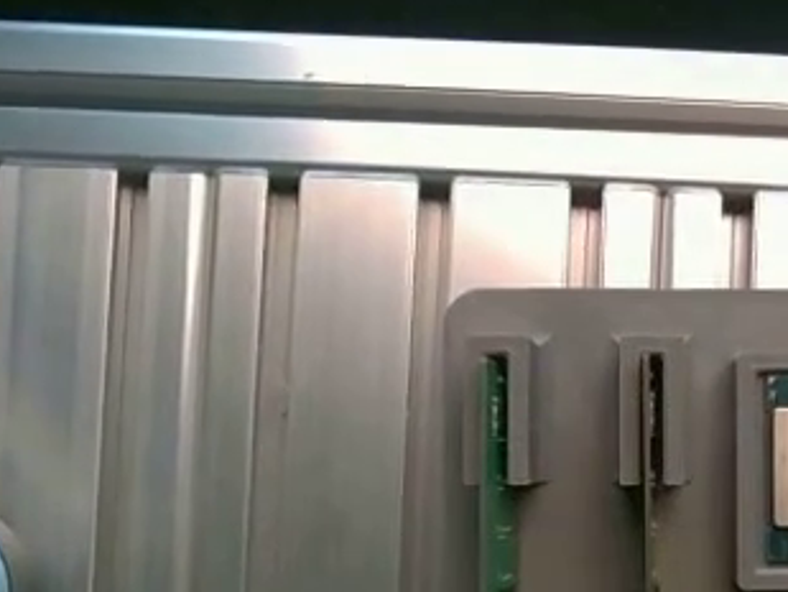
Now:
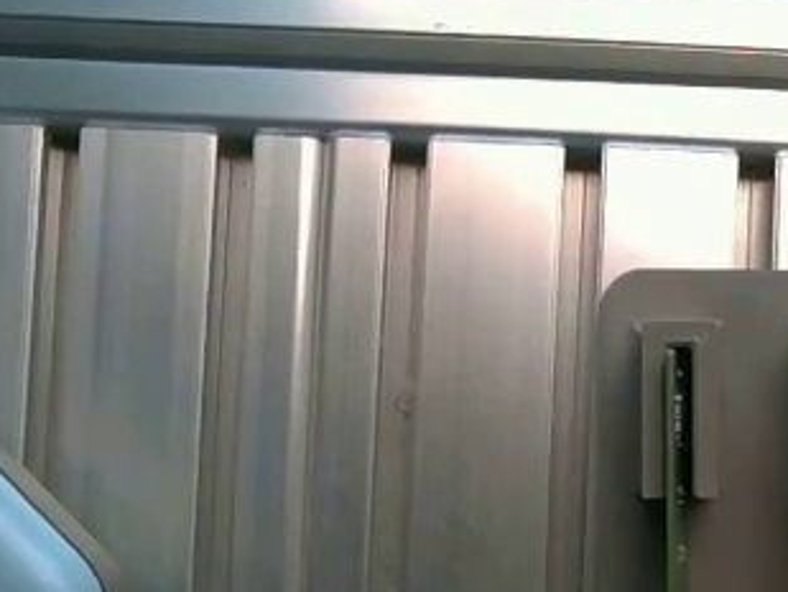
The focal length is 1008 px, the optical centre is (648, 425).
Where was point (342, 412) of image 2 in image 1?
[225, 411]
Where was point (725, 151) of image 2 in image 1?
[559, 184]
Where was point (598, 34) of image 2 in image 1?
[448, 82]
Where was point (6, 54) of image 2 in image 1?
out of view
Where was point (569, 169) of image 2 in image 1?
[425, 199]
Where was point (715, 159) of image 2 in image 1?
[550, 191]
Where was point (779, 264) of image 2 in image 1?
[604, 282]
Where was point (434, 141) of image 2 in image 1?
[305, 176]
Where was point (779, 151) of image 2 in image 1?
[606, 184]
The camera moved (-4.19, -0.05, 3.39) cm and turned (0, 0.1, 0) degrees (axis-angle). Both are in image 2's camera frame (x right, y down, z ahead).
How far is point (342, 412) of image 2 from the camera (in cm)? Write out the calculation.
Same point in image 1: (225, 411)
Lens distortion: small
With the camera's turn undone = (225, 411) rotated by (0, -0.1, 0) degrees = (223, 411)
Disparity in x = 223 - 342 = -119 px
Pixels from centre = 223 - 648 = -425 px
Depth = (focal length × move right - pixels from centre × move ahead) / disparity = (1008 × (-4.19) - (-425) × 3.39) / (-119) = (-4223.52 - (-1440.75)) / (-119) = -2782.77 / (-119) = 23.4 cm
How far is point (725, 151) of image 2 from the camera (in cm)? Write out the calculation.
Same point in image 1: (559, 184)
Lens distortion: small
With the camera's turn undone = (559, 184) rotated by (0, -0.1, 0) degrees = (557, 184)
Disparity in x = 557 - 725 = -168 px
Pixels from centre = 557 - 648 = -91 px
Depth = (focal length × move right - pixels from centre × move ahead) / disparity = (1008 × (-4.19) - (-91) × 3.39) / (-168) = (-4223.52 - (-308.49)) / (-168) = -3915.03 / (-168) = 23.3 cm
